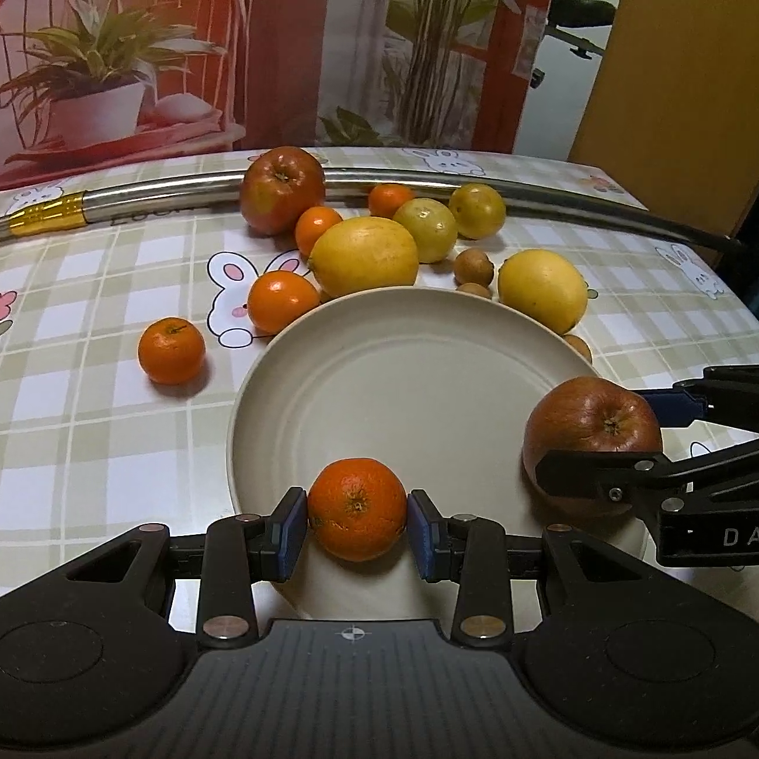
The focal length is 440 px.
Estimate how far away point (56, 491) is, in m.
0.167
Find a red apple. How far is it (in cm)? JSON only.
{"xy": [282, 183], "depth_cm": 26.2}
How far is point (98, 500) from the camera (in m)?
0.169
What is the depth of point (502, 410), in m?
0.219
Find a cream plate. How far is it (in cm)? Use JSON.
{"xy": [422, 380], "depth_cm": 22.5}
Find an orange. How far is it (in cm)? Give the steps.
Position in the image: (357, 501)
Endpoints: (356, 458), (356, 561)
Apparent size = 561 - 458 = 103 px
Real size: about 3.6 cm
Depth = focal length * real size / apparent size = 440 * 3.6 / 103 = 15.4 cm
